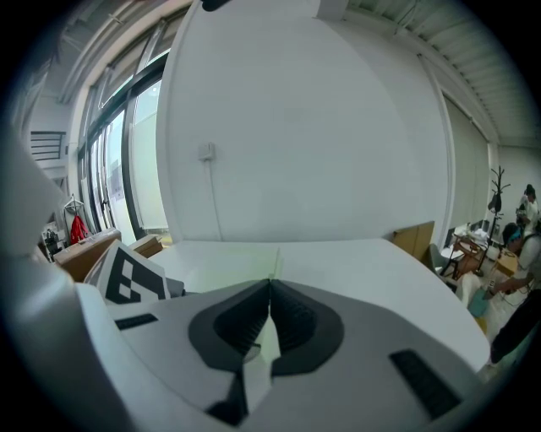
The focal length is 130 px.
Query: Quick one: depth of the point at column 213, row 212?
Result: 67 centimetres
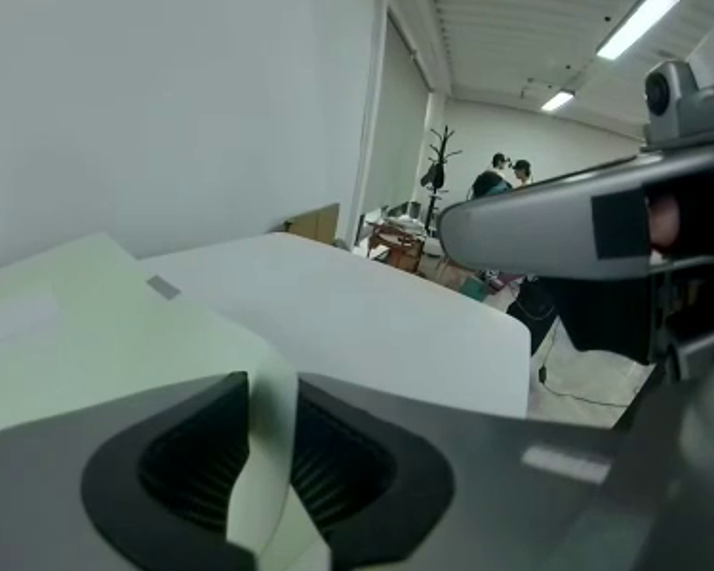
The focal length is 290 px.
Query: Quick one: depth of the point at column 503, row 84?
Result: 391 centimetres
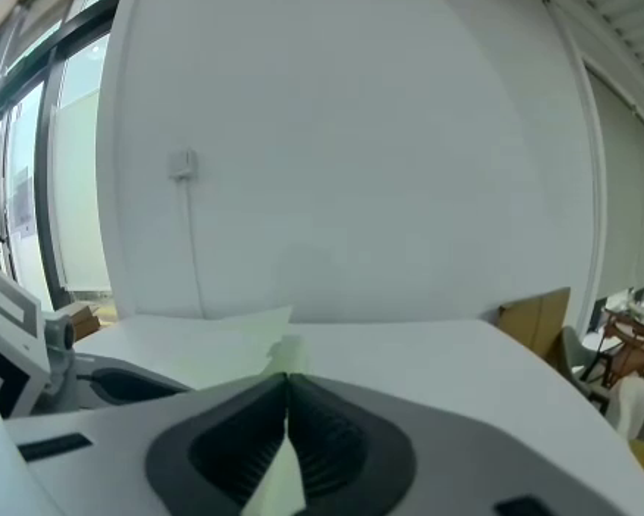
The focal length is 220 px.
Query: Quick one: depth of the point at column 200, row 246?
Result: 62 centimetres
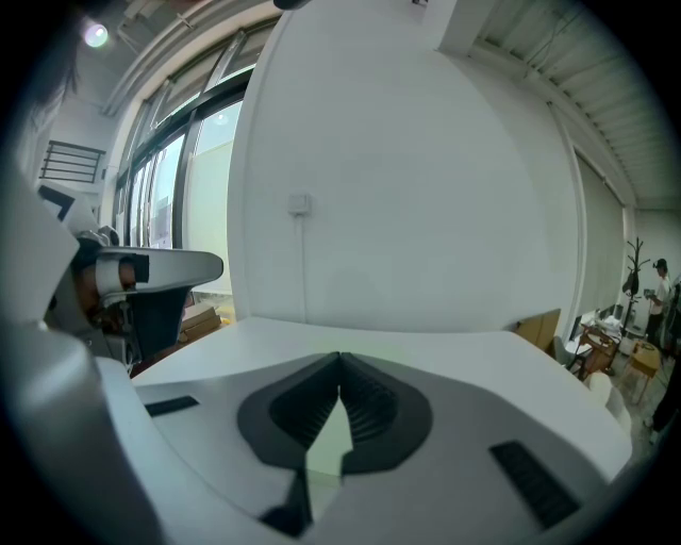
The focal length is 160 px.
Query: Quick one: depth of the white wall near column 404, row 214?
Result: 57 centimetres
